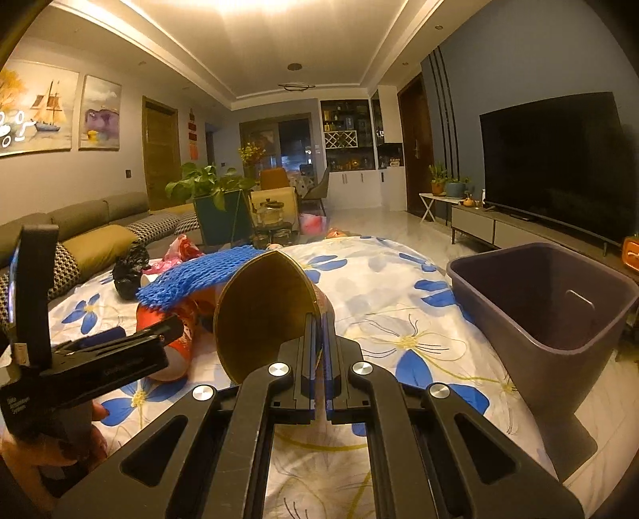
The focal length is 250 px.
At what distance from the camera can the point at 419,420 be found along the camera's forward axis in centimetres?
6.1

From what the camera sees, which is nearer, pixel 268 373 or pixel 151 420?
pixel 268 373

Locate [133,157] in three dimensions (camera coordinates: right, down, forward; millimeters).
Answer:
(-2058, -1173, 2012)

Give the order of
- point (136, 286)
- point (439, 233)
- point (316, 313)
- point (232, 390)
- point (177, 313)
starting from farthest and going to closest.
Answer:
1. point (439, 233)
2. point (136, 286)
3. point (177, 313)
4. point (316, 313)
5. point (232, 390)

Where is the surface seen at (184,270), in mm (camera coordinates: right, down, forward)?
(-144, 9, 239)

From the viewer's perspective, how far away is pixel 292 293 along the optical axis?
0.147 metres

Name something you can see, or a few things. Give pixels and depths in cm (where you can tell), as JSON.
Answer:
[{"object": "sofa", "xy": [92, 236]}, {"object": "TV", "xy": [555, 160]}, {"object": "potted plant", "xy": [216, 200], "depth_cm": 59.3}, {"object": "dark purple bin", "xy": [551, 304]}]

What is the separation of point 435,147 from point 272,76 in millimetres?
2910

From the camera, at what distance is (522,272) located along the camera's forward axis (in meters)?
0.291

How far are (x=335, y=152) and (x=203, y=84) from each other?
2.895m

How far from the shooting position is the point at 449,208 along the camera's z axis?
2.506 m

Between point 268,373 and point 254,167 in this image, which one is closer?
point 268,373

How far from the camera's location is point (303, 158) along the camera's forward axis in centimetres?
473.7

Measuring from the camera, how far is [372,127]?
4359 millimetres

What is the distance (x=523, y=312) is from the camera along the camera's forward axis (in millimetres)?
300

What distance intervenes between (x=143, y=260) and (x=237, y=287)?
12.91 inches

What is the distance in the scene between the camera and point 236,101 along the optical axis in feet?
13.432

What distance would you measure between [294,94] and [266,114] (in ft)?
2.415
